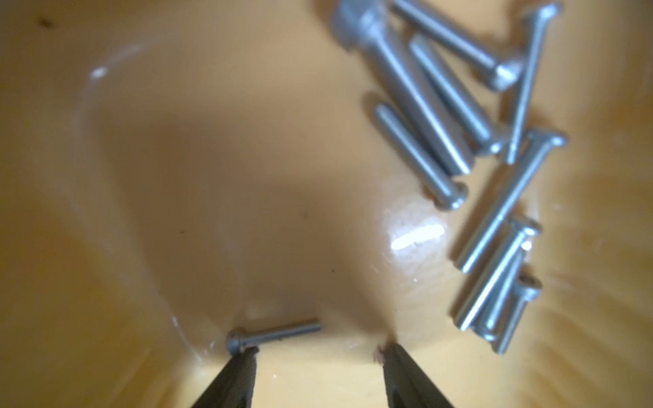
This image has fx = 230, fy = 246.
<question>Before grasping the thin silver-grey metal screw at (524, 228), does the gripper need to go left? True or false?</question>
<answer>False.</answer>
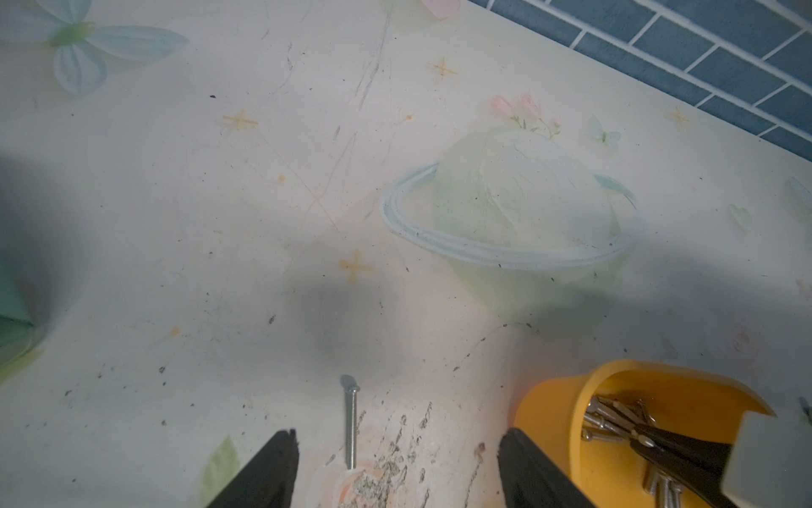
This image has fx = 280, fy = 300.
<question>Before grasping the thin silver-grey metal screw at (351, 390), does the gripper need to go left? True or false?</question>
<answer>True.</answer>
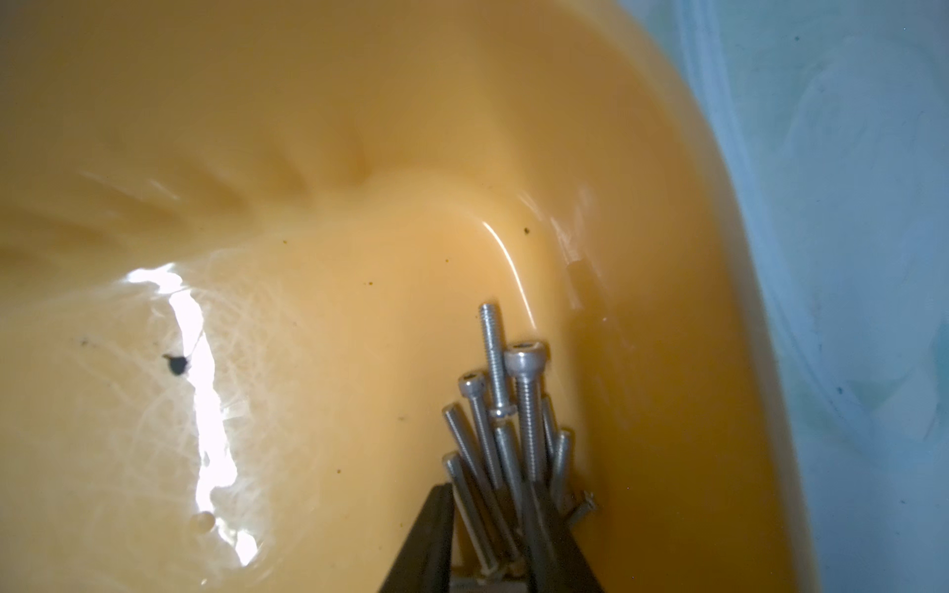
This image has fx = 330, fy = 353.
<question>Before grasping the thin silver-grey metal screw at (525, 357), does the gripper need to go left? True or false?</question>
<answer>False.</answer>
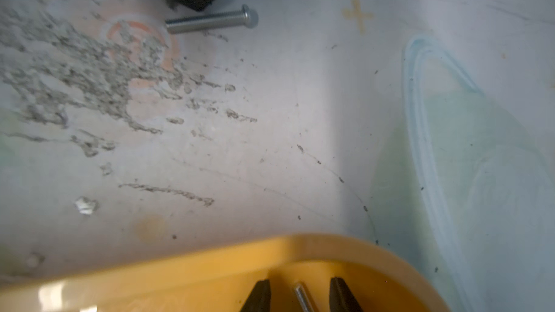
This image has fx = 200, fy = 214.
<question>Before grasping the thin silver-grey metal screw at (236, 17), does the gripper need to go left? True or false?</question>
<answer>True.</answer>
